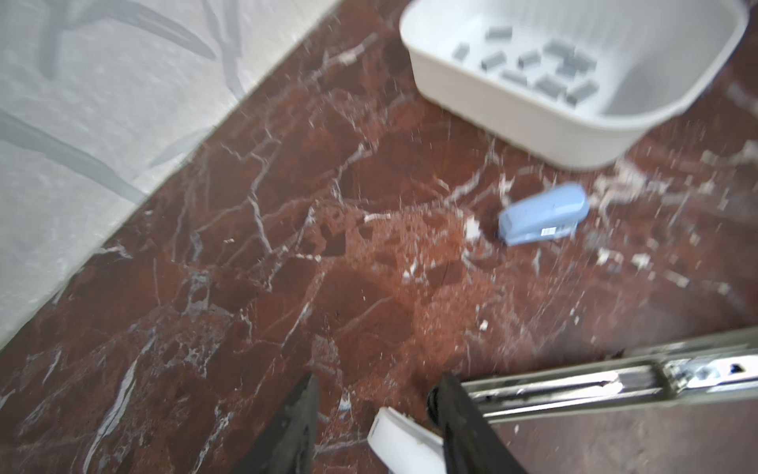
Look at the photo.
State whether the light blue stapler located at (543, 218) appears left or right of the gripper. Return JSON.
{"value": "right"}
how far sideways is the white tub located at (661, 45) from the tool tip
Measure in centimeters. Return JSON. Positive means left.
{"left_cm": -25.8}
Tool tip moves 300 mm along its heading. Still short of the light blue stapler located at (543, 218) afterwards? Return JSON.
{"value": false}
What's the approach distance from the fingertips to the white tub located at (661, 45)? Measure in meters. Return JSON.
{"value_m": 0.220}
